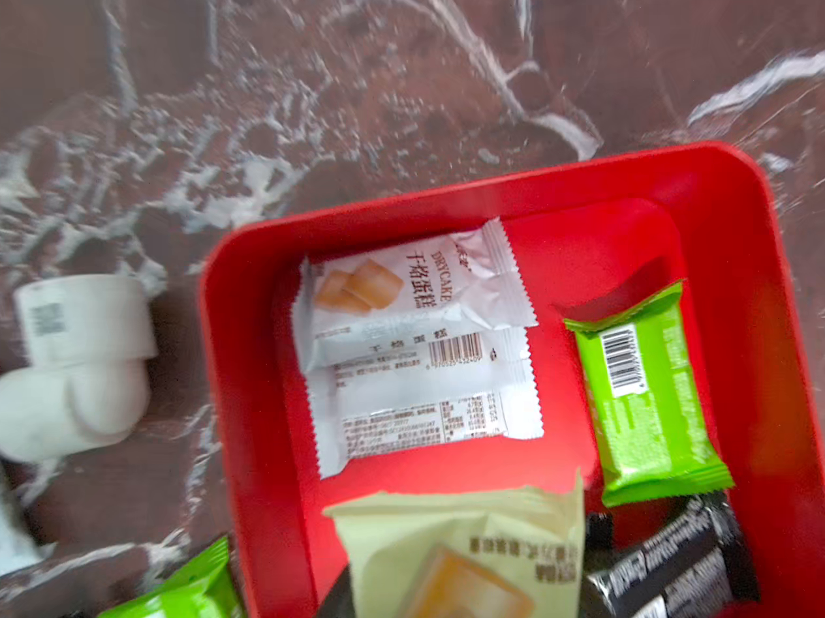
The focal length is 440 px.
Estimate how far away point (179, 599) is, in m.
0.17
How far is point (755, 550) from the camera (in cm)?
18.2
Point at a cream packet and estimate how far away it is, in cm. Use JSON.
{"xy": [446, 530], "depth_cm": 7.9}
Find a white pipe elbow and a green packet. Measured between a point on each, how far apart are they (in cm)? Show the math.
White pipe elbow: at (77, 361), depth ≈ 15.3 cm
Green packet: at (648, 403), depth ≈ 18.1 cm
Offset across the image ≈ 21.2 cm
Depth offset = 18.1 - 15.3 = 2.8 cm
Straight-line distance = √(offset across the image² + depth offset²) = √(21.2² + 2.8²) = 21.4 cm
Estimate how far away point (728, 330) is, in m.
0.18
